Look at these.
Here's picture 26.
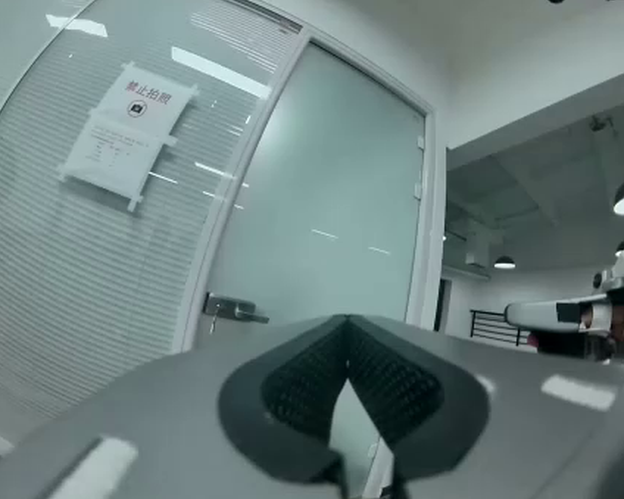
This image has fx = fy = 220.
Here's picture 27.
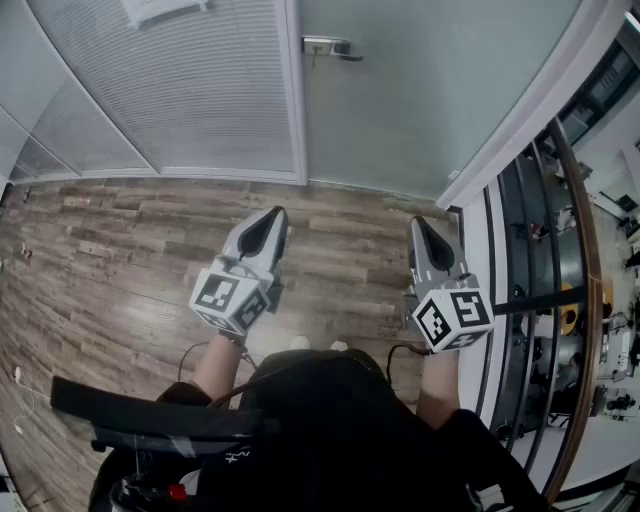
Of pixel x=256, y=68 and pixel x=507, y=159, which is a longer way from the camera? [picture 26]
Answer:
pixel x=507, y=159
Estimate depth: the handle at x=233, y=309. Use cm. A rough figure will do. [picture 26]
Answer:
about 72 cm
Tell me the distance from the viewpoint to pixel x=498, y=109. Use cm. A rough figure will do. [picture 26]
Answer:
about 83 cm
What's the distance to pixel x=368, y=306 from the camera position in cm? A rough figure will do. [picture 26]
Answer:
about 91 cm
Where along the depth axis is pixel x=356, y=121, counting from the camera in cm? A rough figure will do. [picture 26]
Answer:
about 92 cm
